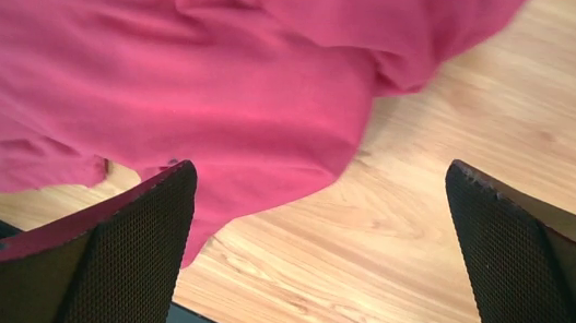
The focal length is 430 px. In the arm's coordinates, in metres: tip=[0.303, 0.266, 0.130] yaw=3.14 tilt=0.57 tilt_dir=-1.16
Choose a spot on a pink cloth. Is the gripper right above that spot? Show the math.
Pink cloth: at (163, 27)
Where the gripper would land: (357, 108)
Error right in the image ≈ -0.108 m
Error up in the image ≈ 0.036 m
Image right, in the arm's axes = (cos(yaw), sin(yaw)) = (cos(3.14), sin(3.14)) = (-1.000, 0.002)
Image up, in the arm's axes = (-sin(yaw), cos(yaw)) = (-0.002, -1.000)
Move = error right × image right + error up × image up = -0.108 × (-1.000, 0.002) + 0.036 × (-0.002, -1.000) = (0.108, -0.036) m
Target = tip + move = (0.303, 0.266) + (0.108, -0.036) = (0.411, 0.230) m
Distance to move = √(0.108² + (-0.036)²) = 0.114 m
Lined up (within 0.02 m)? 0.114 ≥ 0.02, so no
